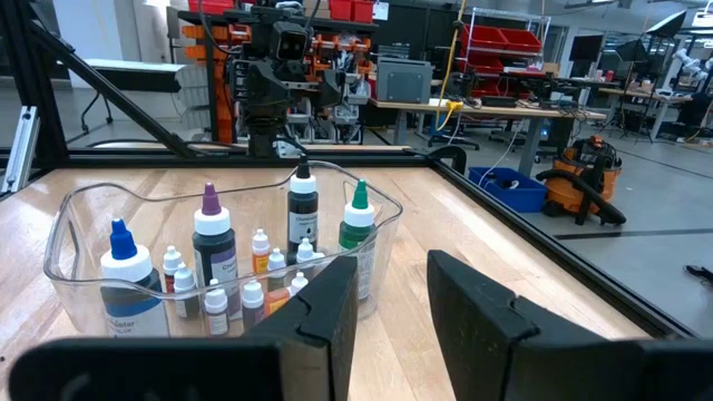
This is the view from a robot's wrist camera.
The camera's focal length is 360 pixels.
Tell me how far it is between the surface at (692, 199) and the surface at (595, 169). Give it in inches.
Roughly 59.4 inches.

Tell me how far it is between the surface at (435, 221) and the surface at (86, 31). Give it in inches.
Roughly 186.9 inches.

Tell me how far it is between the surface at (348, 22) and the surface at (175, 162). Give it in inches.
Roughly 66.4 inches.

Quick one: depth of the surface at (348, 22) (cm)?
Roughly 204.8 centimeters.

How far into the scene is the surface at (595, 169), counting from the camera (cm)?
Roughly 235.6 centimeters.

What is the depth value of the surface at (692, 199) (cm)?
Roughly 308.1 centimeters.

